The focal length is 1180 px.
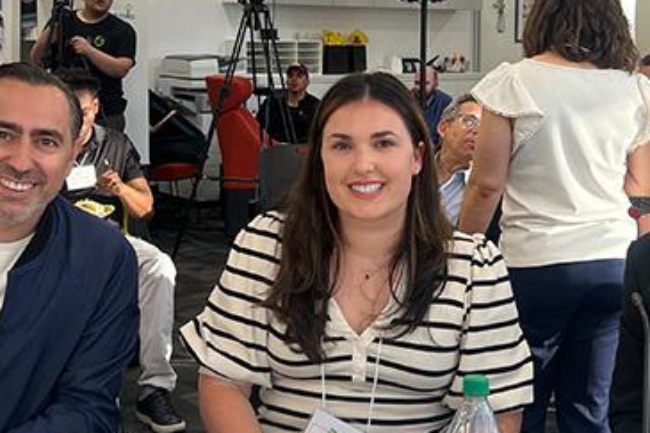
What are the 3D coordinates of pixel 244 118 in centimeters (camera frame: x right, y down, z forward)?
(-56, -69, 837)

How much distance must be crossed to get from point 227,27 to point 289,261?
27.7 feet

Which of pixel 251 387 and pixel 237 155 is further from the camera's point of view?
pixel 237 155

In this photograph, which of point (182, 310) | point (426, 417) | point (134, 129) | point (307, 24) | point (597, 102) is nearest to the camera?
point (426, 417)

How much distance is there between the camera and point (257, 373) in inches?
82.6

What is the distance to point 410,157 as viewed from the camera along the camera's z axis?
2.12 m

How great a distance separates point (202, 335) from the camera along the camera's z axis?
2127 millimetres

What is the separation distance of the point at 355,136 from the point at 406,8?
939 centimetres

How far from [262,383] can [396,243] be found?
13.7 inches

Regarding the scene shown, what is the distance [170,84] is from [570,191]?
6943 mm

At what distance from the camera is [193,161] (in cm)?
882

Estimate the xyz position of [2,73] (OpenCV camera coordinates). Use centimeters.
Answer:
(-63, -28, 234)

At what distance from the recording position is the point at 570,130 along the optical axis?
2.91m

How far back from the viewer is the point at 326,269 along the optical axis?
2113 mm

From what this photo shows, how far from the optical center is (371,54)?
443 inches

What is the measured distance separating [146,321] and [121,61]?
3482 mm

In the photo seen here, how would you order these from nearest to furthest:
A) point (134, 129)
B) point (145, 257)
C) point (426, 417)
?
point (426, 417) < point (145, 257) < point (134, 129)

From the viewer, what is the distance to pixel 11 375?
216 cm

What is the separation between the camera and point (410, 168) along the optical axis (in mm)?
2119

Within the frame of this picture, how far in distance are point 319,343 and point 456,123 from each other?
76.2 inches

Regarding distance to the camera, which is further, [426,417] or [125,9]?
[125,9]

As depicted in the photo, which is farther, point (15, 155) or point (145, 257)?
point (145, 257)

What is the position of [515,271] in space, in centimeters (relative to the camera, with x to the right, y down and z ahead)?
(48, 14, 294)
